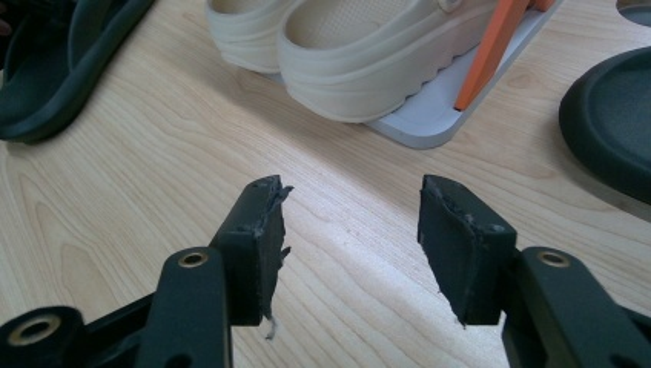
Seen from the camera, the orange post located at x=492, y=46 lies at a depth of 0.18 m.
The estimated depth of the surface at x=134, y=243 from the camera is 0.22 m.
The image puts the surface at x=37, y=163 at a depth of 0.29 m.
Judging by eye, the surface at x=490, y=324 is 0.08 m from the camera.
